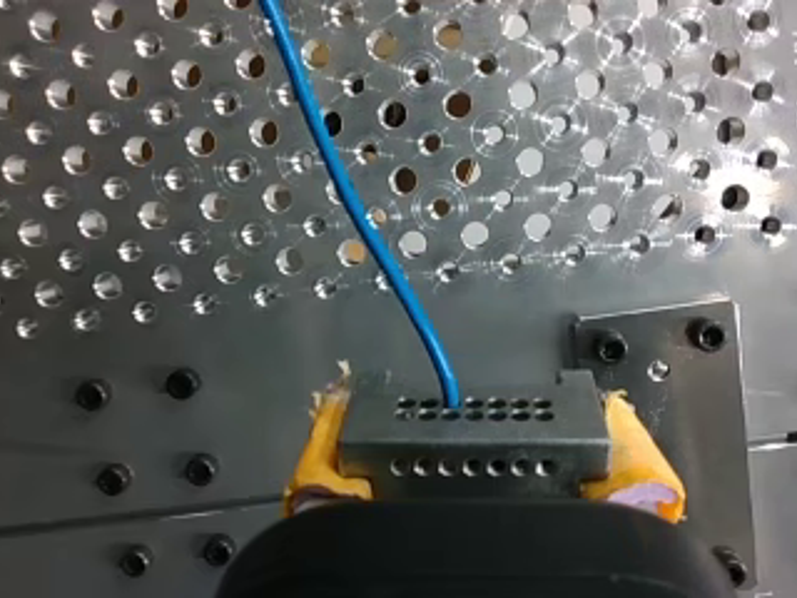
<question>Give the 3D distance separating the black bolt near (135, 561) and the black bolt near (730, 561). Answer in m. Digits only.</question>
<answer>0.202</answer>
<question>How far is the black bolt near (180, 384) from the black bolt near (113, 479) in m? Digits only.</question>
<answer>0.041</answer>
